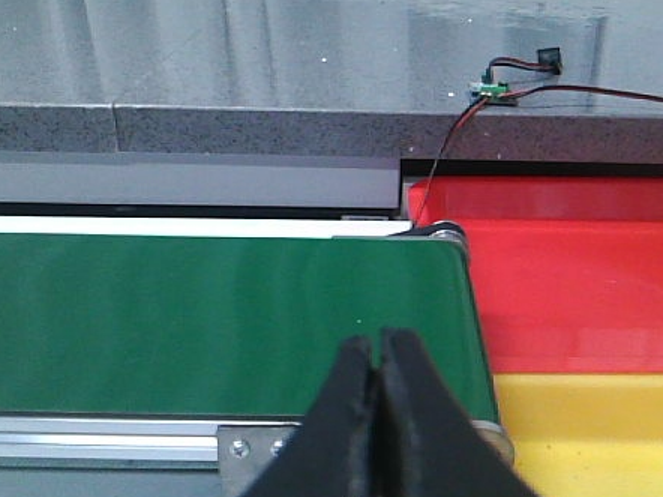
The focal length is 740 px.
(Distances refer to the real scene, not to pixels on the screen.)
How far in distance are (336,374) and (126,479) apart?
0.248 m

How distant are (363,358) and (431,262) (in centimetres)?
29.8

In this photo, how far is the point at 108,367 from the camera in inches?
12.79

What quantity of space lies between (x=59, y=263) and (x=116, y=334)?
0.260ft

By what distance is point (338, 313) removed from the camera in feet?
1.172

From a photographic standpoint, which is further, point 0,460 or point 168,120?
point 168,120

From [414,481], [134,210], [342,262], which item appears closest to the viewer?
[414,481]

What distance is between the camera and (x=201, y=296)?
0.371 m

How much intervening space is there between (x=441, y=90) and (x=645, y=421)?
1.084 feet

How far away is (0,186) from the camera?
0.612 meters

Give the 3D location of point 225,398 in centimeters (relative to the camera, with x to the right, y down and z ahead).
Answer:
(-4.2, 6.0, 30.5)

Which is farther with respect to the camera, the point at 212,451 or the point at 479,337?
the point at 479,337

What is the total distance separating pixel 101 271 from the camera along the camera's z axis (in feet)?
1.292

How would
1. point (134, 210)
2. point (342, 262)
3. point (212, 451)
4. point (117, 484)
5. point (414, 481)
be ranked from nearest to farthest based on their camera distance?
point (414, 481), point (212, 451), point (117, 484), point (342, 262), point (134, 210)

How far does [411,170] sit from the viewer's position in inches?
23.19

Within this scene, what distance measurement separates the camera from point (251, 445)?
0.297m

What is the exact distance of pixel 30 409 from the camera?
11.91 inches

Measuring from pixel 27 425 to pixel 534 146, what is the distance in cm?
40.4

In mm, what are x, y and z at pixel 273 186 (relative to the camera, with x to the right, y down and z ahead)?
(-47, -50, 604)

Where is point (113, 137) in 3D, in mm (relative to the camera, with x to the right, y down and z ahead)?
(-167, -86, 573)

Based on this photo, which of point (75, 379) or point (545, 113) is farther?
point (545, 113)

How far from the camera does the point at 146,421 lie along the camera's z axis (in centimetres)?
29.9

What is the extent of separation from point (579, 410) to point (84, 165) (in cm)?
41.9
